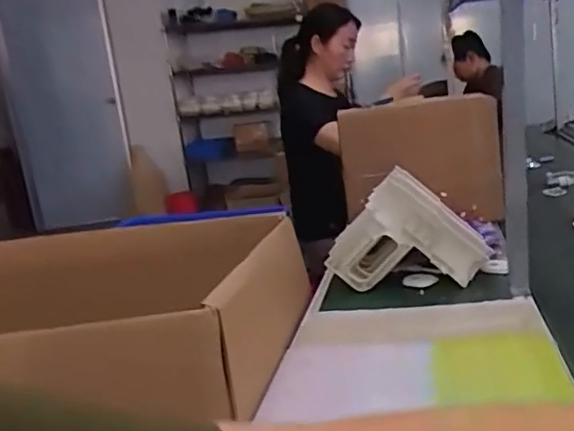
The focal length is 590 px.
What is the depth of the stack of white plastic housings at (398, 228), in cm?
99.9
